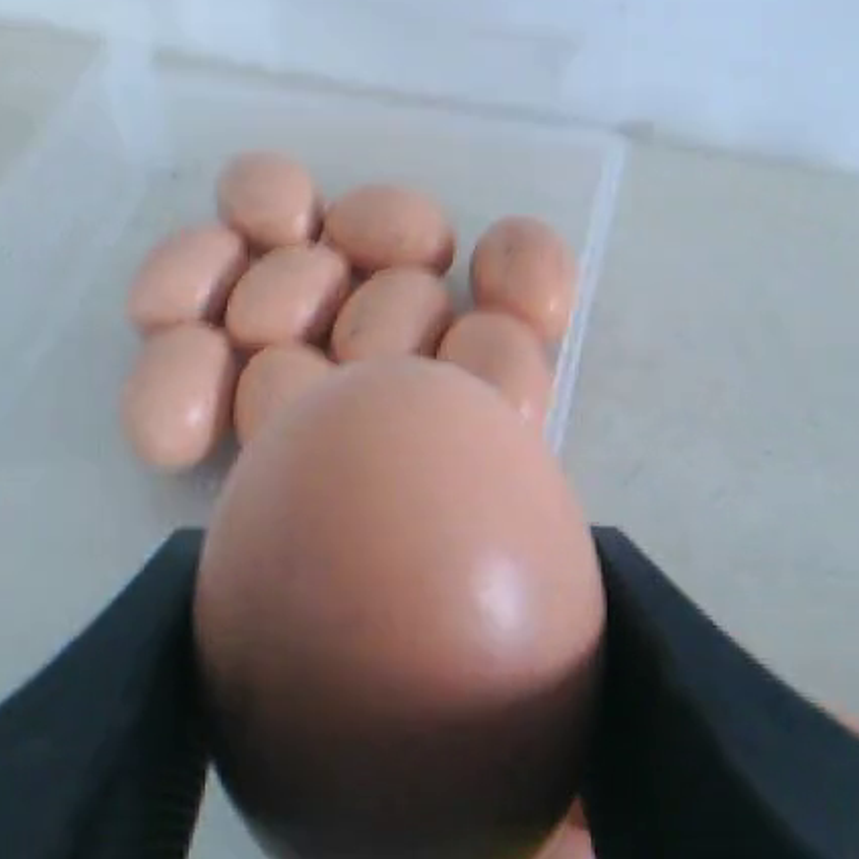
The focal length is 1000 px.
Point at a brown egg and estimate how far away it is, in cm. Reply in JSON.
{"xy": [401, 587], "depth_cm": 8.7}
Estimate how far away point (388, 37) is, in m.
0.502
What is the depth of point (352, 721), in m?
0.086
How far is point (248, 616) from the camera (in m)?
0.090
